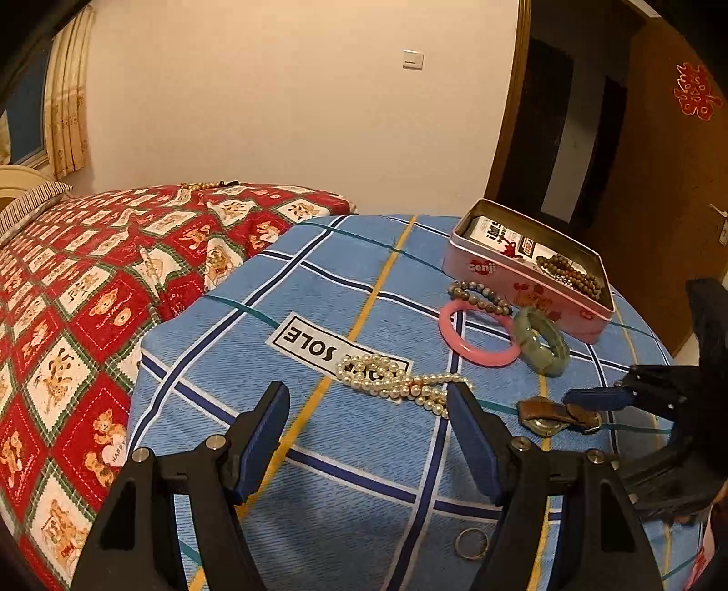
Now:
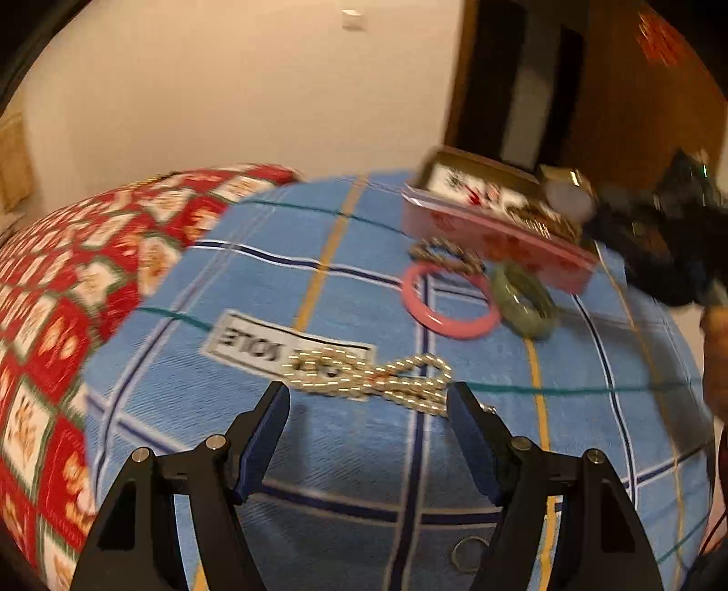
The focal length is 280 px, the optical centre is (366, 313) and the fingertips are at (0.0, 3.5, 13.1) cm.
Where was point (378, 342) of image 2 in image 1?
[416, 359]
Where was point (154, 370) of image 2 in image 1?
[219, 349]
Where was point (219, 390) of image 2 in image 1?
[277, 375]
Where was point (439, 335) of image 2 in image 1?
[467, 361]
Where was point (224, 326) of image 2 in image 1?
[286, 325]
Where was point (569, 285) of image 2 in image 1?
[584, 334]
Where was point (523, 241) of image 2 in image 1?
[548, 289]
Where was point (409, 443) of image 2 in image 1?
[432, 441]
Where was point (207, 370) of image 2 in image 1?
[268, 358]
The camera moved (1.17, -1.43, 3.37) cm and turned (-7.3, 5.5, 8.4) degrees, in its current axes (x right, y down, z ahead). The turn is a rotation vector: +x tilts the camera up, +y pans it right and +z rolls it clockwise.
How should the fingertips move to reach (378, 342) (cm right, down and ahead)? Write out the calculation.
In image 1: (416, 359)
Lens distortion: small
Corrected for the turn = (416, 359) rotated by (7.3, -5.5, -8.4) degrees = (392, 317)
Parallax in y = 317 − 342 = -25 px
Pixels from centre = 317 − 313 = 4 px
Depth = (focal length × move down − pixels from centre × move ahead) ÷ parallax = (280 × (-1.43) − 4 × 3.37) ÷ (-25) = (-400.4 − 13.48) ÷ (-25) = -413.88 ÷ (-25) = 16.6 cm
Right of the camera = (x − centre x) × depth ÷ focal length = (378 − 366) × 16.6 ÷ 280 = 0.7 cm
Down from the camera = (y − centre y) × depth ÷ focal length = (342 − 313) × 16.6 ÷ 280 = 1.7 cm
Offset = (right, down, depth) − fingertips = (0.7, 1.7, 16.6) − (0.0, 3.5, 13.1) = (0.7, -1.8, 3.5) cm
Is that point where the fingertips would close? no
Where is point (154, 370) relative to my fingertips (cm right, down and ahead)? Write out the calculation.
In image 1: (219, 349)
Lens distortion: too large to triangulate
Depth by eye ≈ 12.0 cm
Right of the camera ≈ -11.8 cm
Down from the camera ≈ 3.2 cm
Offset = (right, down, depth) − fingertips = (-11.8, 3.2, 12.0) − (0.0, 3.5, 13.1) = (-11.8, -0.3, -1.1) cm
Is that point where the fingertips would close? no
